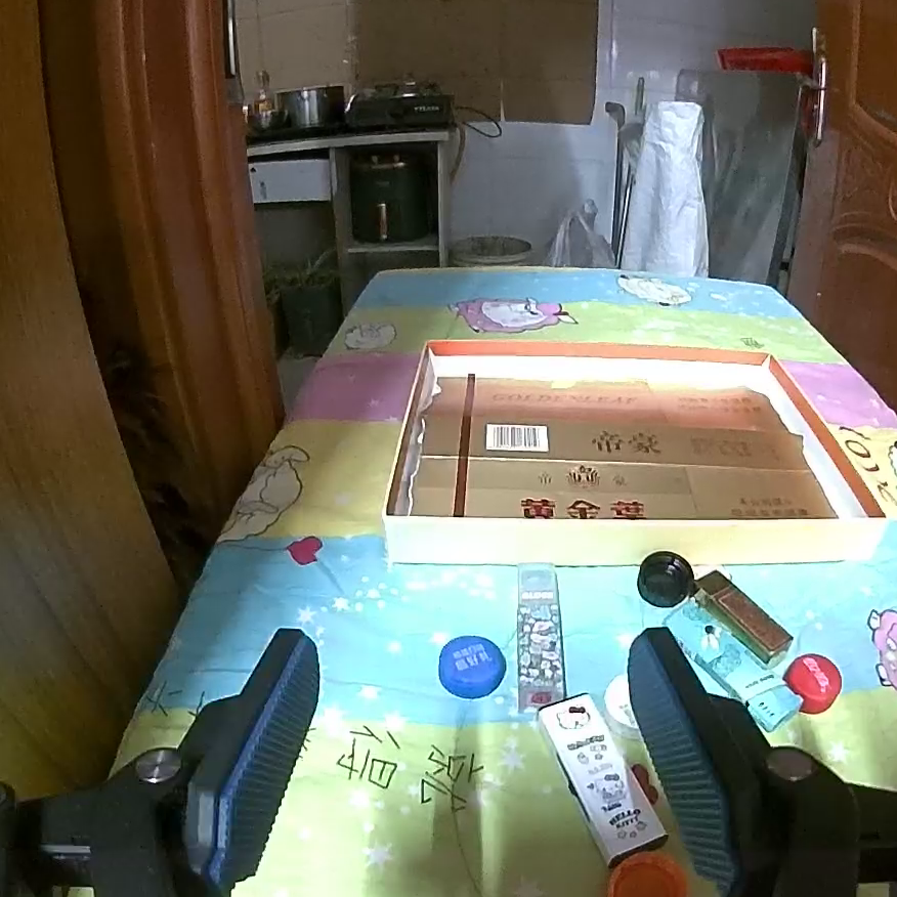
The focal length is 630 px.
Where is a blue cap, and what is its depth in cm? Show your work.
Location: (469, 664)
Edge pixels: (438, 667), (505, 667)
Size in the image = 505 − 438 = 67 px
True size ≈ 3.0 cm
Distance = focal length × true size ÷ size in the image = 630 × 3.0 ÷ 67 = 28.2 cm
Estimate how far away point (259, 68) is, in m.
1.869
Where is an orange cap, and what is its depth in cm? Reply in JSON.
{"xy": [645, 886], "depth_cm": 19.4}
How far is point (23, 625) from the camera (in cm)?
19.8
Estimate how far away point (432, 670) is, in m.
0.286
